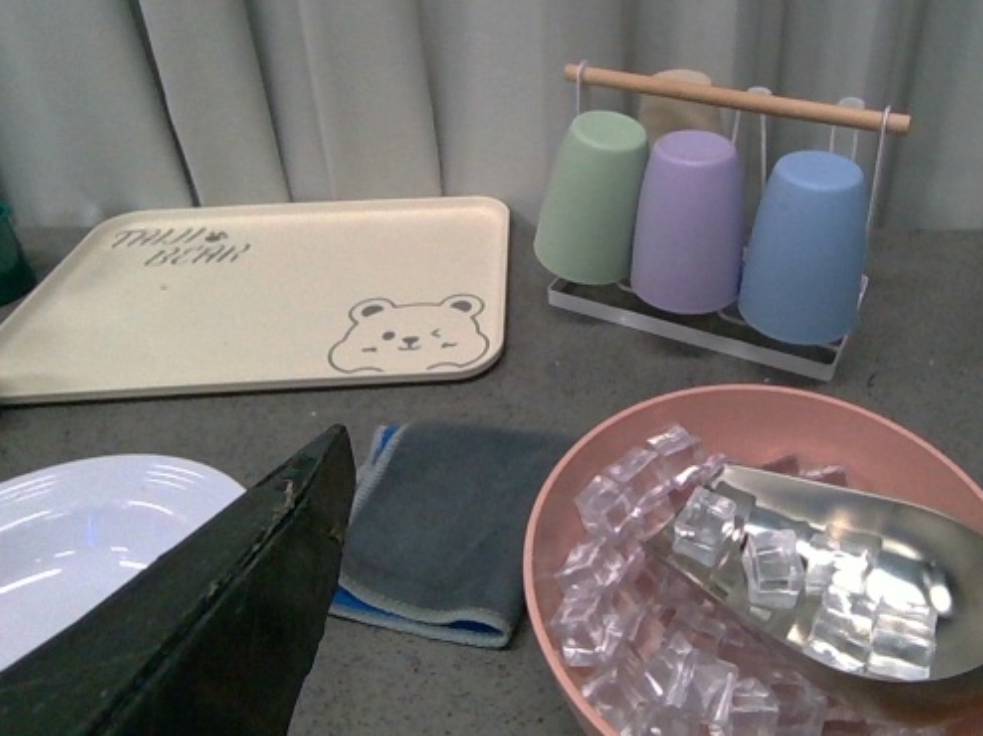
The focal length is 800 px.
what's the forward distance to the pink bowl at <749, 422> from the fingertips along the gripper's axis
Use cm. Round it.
Around 23cm forward.

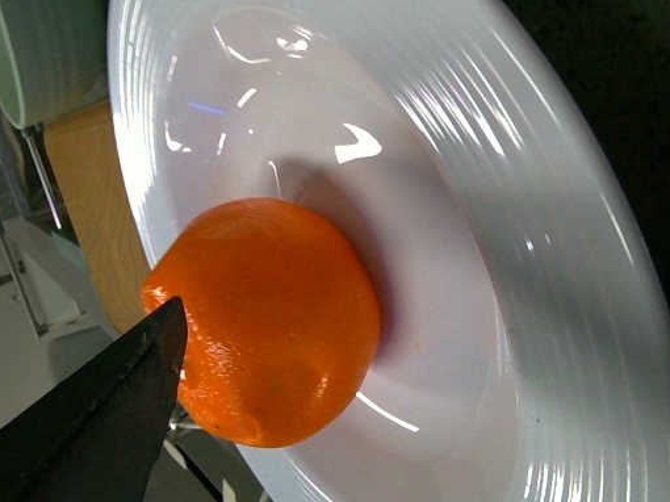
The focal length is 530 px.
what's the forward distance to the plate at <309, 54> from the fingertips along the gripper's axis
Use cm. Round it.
Around 6cm forward.

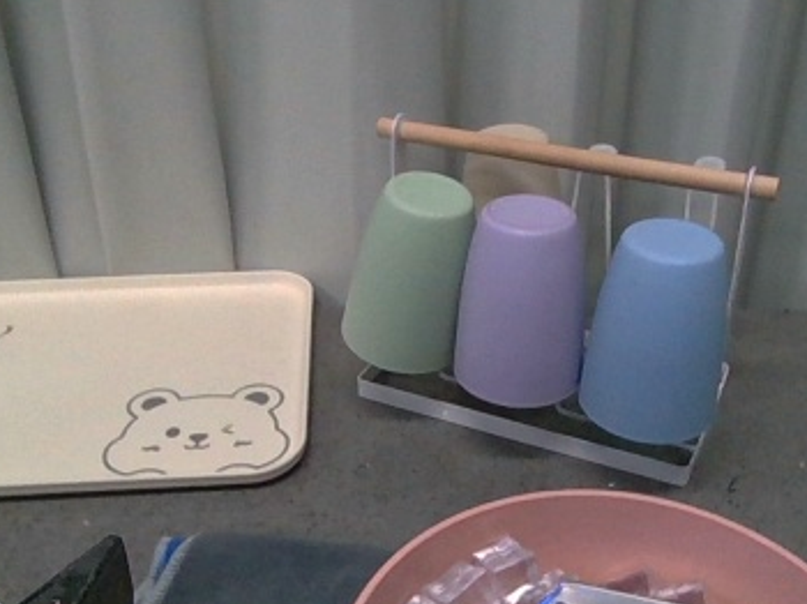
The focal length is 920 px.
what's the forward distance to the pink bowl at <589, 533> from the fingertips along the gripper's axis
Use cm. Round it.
Around 23cm forward.

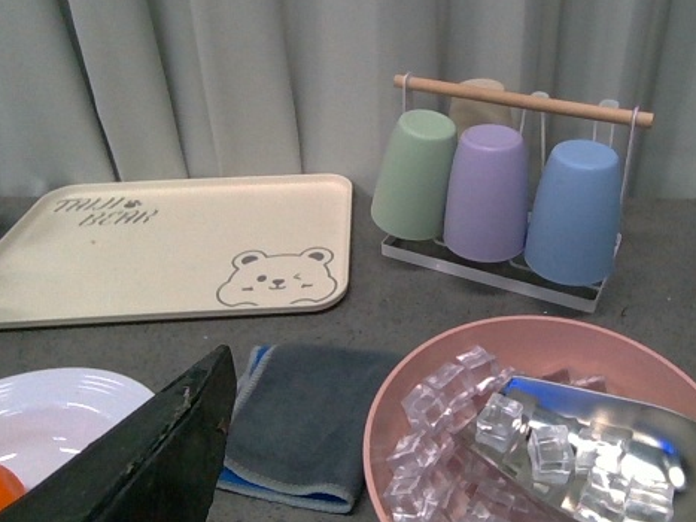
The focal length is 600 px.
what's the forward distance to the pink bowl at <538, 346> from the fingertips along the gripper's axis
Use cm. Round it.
Around 23cm forward.

